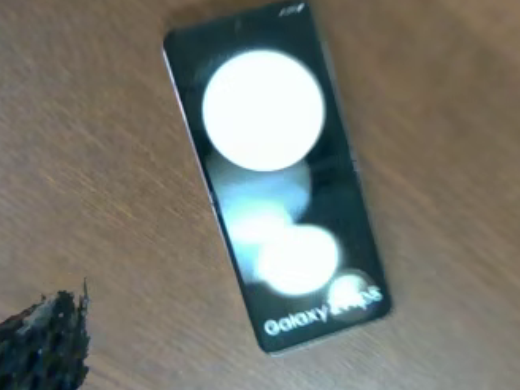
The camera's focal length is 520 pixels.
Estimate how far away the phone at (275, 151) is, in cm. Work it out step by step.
Physical size ≈ 16.4 cm
Opposite edges: (233, 16), (332, 332)
Apparent size = √((332 - 233)² + (332 - 16)²) = 331 px
Depth = focal length × physical size / apparent size = 520 × 16.4 / 331 = 25.8 cm
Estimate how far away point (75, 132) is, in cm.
24.1
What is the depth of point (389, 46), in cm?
25.8
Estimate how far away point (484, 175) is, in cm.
27.2
